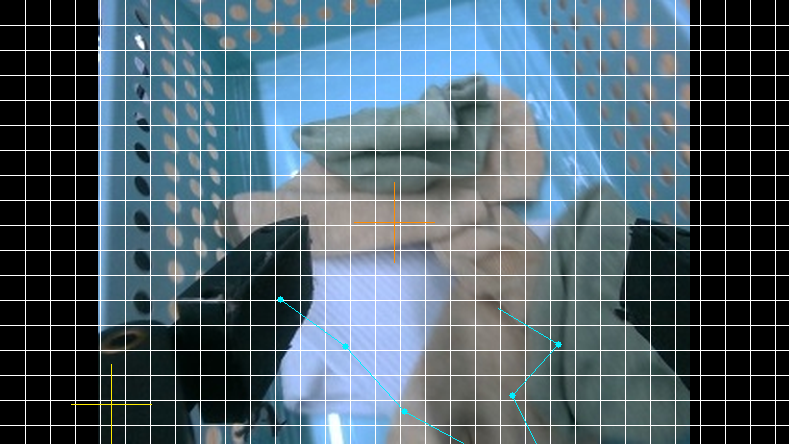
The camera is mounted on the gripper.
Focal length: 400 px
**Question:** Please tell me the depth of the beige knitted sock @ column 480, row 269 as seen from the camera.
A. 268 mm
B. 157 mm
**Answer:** B

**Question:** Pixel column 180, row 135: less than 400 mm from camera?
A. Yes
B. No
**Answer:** A

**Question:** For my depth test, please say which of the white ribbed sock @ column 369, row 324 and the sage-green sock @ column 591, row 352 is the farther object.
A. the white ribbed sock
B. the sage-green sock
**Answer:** A

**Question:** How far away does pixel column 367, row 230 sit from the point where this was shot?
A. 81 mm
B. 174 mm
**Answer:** B

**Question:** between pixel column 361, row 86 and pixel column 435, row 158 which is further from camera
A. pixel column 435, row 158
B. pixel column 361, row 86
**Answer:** B

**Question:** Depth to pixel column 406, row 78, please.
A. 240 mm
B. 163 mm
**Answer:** A

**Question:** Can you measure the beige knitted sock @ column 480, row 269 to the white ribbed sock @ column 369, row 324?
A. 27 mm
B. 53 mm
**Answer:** B

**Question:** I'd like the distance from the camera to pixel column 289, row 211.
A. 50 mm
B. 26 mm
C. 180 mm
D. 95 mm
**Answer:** C

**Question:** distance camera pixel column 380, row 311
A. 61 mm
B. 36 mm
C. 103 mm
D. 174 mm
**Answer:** D

